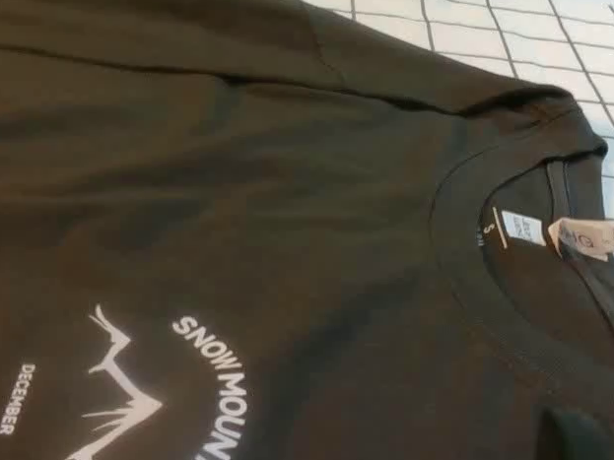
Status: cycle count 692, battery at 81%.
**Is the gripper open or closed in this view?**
Can't tell from this view

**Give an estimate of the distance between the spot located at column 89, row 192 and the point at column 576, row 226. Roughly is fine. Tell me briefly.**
Somewhere around 21 centimeters.

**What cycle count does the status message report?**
692 cycles

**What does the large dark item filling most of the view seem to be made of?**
Soft fabric

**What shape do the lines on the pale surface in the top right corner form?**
They form a grid of roughly square or rectangular cells.

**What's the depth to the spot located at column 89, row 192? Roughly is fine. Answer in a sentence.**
The camera is 38 centimeters from the spot located at column 89, row 192.

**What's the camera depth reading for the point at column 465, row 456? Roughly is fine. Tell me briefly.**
29 centimeters from the camera.

